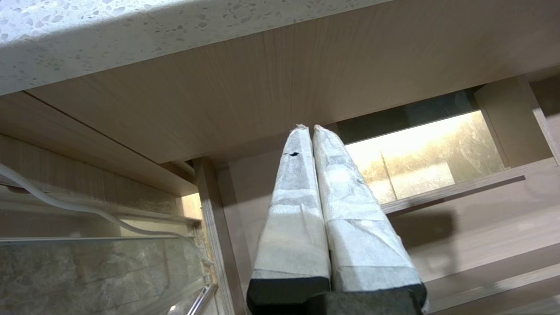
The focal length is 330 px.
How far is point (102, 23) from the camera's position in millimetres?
159

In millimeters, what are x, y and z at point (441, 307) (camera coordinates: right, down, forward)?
(278, 258, 560)

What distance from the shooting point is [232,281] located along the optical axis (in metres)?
0.578

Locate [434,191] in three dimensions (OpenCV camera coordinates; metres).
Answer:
(0.278, 0.062, 0.585)

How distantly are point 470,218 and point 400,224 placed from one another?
0.511 feet

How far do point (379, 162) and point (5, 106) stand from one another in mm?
659

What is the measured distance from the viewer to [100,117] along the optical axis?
11.92 inches

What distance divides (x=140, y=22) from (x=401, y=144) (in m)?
0.681

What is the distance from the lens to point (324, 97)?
15.80 inches

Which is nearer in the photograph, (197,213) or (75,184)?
(75,184)

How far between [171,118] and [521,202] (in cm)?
75.4

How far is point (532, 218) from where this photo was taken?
702mm

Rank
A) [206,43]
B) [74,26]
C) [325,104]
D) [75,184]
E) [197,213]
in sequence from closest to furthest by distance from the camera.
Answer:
[74,26] < [206,43] < [75,184] < [325,104] < [197,213]

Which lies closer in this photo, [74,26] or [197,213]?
[74,26]

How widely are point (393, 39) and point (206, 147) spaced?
28.0cm

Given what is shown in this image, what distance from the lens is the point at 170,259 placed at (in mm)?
665

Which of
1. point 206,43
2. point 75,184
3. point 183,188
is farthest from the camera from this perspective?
point 183,188

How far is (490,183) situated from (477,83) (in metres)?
0.202

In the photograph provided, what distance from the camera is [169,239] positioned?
679mm

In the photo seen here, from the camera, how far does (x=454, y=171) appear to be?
73.6 centimetres

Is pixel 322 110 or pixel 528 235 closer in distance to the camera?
pixel 322 110

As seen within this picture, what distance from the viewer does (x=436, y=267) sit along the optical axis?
2.203 ft

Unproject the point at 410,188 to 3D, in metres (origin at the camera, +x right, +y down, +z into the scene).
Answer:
(0.292, 0.070, 0.732)
